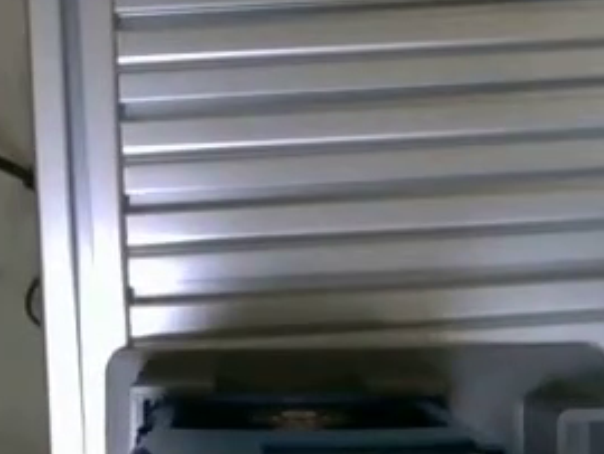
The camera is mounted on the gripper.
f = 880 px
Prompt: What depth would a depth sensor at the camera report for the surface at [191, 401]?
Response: 32.3 cm.

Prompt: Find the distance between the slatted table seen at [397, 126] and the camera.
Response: 39.0 cm.

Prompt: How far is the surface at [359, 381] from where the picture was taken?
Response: 38.0 cm.

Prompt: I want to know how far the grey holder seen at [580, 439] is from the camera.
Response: 37.9 cm.

